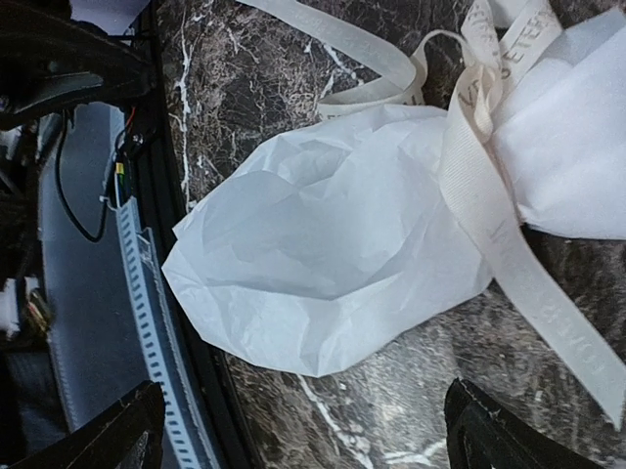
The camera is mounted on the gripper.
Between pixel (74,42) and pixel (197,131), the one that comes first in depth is pixel (74,42).
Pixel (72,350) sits 45.4cm from the camera.
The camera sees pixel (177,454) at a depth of 28.9cm.
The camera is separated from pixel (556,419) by 13.3cm.
